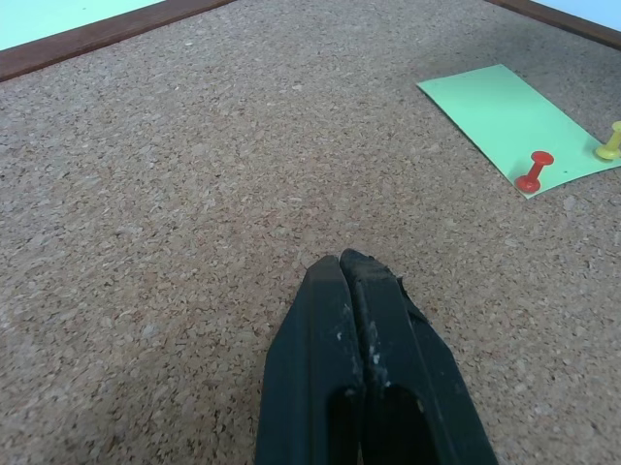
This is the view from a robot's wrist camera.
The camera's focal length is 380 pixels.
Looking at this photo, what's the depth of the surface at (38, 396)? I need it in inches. 3.3
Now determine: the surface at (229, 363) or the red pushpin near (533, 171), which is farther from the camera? red pushpin near (533, 171)
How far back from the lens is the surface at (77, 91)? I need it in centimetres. 14.7
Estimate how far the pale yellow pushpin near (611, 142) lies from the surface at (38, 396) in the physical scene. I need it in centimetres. 19.5
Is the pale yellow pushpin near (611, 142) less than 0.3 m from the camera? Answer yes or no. yes
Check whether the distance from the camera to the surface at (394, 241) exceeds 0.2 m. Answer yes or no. no
